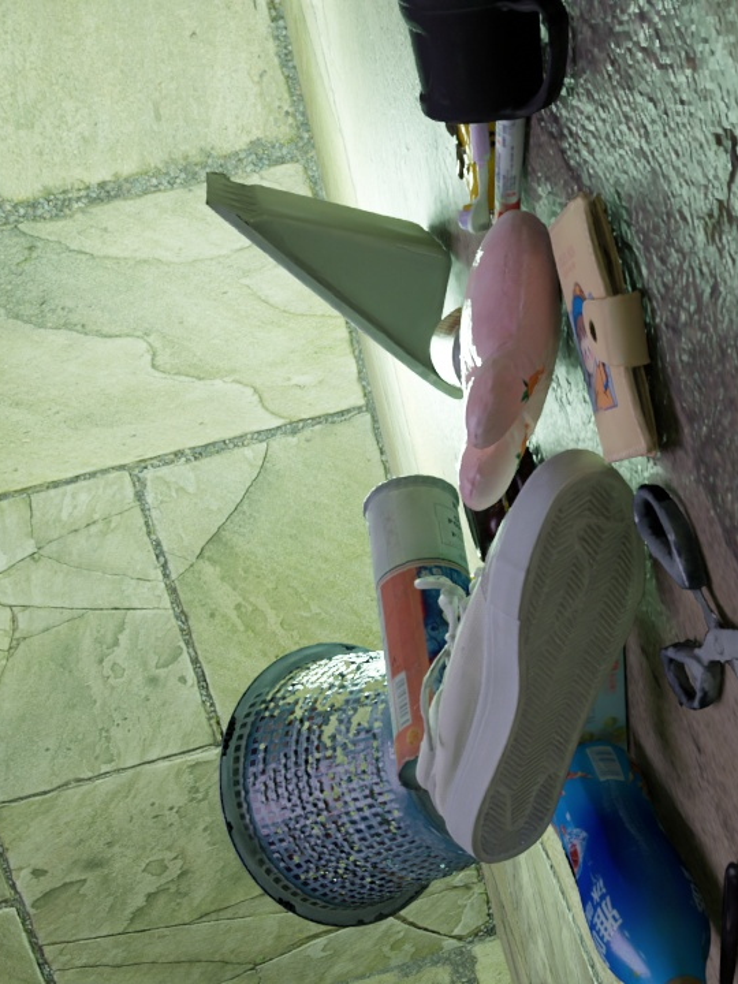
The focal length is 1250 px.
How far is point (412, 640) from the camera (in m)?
0.807
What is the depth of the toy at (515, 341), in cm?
64.5
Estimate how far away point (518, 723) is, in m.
1.024
